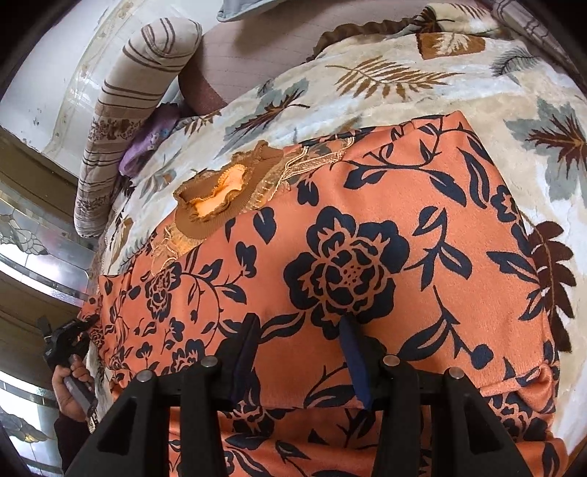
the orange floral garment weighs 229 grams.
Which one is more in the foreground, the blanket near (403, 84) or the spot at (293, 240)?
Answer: spot at (293, 240)
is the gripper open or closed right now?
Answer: open
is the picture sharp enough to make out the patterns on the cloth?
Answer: yes, it's fairly sharp
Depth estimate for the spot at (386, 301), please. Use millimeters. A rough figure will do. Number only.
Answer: 110
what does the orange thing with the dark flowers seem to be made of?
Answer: woven fabric
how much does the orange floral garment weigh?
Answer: the orange floral garment weighs 229 grams.
